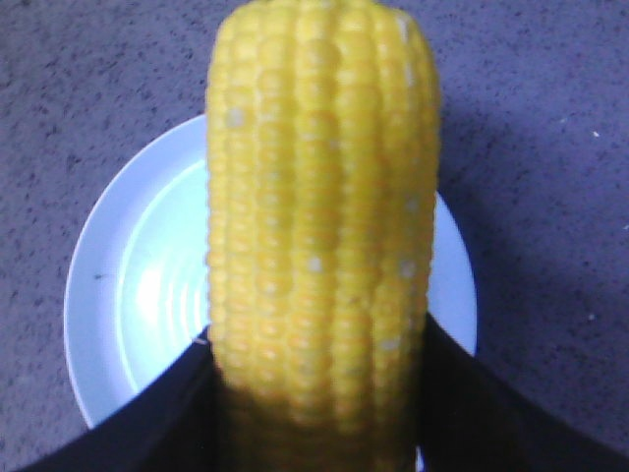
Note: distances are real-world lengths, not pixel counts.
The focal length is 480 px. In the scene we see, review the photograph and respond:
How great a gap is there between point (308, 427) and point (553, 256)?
185mm

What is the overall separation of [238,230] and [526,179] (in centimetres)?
18.9

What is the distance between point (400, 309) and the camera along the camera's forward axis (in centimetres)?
8.7

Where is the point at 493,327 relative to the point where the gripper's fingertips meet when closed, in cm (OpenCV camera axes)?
(8.2, 1.6, 11.0)

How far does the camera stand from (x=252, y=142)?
3.28 inches

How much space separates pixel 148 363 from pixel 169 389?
0.563ft

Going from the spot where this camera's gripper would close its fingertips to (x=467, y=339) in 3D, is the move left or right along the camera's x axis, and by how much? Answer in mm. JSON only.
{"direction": "right", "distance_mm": 64}

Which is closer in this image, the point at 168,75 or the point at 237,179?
the point at 237,179

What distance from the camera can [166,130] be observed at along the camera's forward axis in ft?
0.83

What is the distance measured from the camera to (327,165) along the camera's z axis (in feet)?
0.27

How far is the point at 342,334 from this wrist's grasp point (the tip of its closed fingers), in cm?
3.6

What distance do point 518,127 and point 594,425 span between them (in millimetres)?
140

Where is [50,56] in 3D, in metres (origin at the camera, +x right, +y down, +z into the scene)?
(-0.141, -0.091, 0.263)

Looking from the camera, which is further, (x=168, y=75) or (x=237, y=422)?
(x=168, y=75)

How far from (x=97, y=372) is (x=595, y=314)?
231mm

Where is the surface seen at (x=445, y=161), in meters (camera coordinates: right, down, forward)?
(0.066, -0.031, 0.237)

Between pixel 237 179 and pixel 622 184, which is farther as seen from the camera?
pixel 622 184

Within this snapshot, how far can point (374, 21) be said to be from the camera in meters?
0.09

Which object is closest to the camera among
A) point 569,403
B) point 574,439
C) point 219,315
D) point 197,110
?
point 574,439

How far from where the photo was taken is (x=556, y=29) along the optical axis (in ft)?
0.79

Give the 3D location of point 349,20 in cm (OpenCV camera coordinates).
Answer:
(0.7, -3.5, 8.5)

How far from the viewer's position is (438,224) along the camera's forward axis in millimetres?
216

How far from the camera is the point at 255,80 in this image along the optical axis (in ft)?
0.27

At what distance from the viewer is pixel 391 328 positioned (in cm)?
8.6

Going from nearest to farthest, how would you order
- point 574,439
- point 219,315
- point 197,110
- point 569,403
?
point 574,439, point 219,315, point 569,403, point 197,110

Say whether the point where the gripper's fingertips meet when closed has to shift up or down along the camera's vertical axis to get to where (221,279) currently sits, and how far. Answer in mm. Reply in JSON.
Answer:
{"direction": "up", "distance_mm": 22}

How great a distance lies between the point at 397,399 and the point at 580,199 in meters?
0.18
